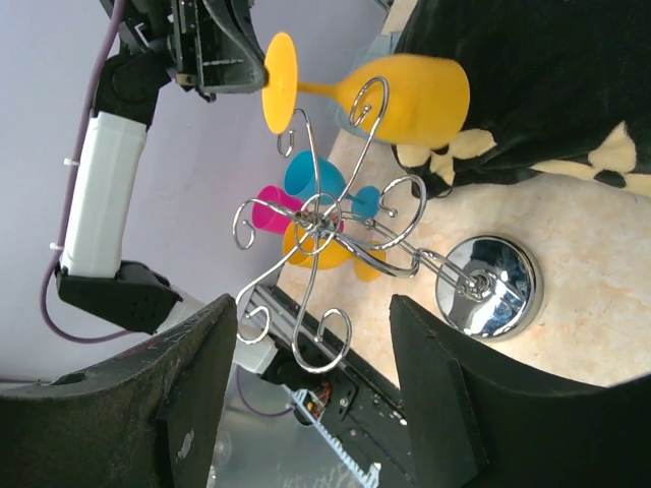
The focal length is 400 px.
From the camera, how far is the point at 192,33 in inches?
14.17

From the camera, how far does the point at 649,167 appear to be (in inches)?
14.23

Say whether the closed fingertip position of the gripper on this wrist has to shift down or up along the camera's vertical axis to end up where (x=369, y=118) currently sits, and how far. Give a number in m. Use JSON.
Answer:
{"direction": "up", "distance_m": 0.122}

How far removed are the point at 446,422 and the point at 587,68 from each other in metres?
0.380

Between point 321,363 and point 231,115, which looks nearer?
point 321,363

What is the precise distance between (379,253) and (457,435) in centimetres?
63.1

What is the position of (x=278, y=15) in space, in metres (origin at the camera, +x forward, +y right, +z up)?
(0.785, -0.093, 0.460)

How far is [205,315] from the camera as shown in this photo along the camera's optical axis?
11.6 cm

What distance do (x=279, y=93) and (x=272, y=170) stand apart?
0.582 meters

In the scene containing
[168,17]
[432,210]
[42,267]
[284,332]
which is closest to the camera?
[168,17]

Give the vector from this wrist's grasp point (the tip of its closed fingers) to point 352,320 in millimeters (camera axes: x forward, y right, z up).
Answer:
(571, 53, -112)

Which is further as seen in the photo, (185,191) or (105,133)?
(185,191)

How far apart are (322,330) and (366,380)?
0.139m

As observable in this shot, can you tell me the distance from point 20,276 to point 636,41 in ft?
2.919

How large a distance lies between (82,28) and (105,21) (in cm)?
3.6

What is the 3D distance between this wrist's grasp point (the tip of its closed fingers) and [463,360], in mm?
72

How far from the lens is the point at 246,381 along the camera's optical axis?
0.915 meters

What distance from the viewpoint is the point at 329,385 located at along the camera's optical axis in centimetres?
71.3

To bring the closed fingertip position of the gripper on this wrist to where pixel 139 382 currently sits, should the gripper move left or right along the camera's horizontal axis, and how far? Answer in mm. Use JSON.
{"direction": "left", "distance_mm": 29}

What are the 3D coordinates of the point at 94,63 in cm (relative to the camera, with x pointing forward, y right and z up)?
(64.4, -37.8, 30.1)

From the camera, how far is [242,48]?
33.8 centimetres

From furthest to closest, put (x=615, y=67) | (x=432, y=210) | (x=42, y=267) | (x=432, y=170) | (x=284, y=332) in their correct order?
(x=284, y=332) > (x=42, y=267) > (x=432, y=210) > (x=432, y=170) > (x=615, y=67)

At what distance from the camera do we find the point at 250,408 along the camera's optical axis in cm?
87.4

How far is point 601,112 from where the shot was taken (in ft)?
1.140

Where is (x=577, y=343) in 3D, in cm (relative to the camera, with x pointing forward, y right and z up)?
(45.4, 29.0, -11.0)

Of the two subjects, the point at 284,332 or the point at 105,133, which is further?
the point at 284,332

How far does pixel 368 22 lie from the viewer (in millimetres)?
900
